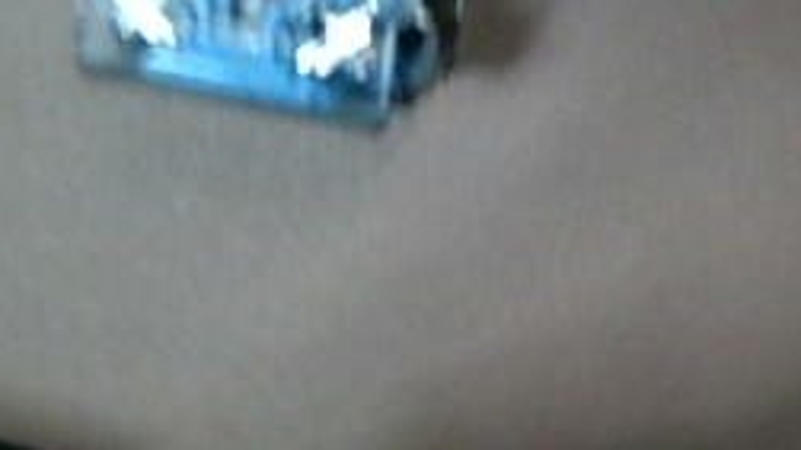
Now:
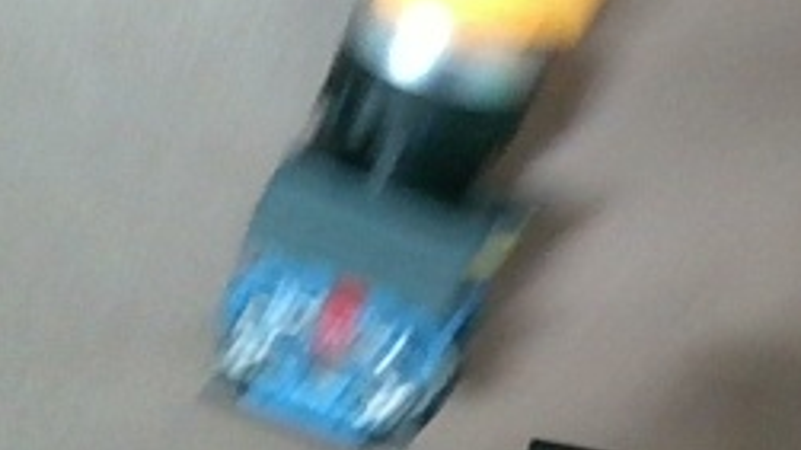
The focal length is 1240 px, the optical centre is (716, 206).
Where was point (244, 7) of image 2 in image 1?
out of view
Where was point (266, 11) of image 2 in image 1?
out of view
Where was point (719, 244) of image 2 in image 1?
out of view
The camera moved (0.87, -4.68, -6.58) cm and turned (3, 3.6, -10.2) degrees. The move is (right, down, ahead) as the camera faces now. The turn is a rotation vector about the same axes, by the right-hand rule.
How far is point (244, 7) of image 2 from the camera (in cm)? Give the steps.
Match in image 1: out of view, so can't triangulate
Estimated depth ≈ 20.4 cm
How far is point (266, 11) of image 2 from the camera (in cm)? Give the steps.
Match in image 1: out of view, so can't triangulate
Estimated depth ≈ 20.4 cm
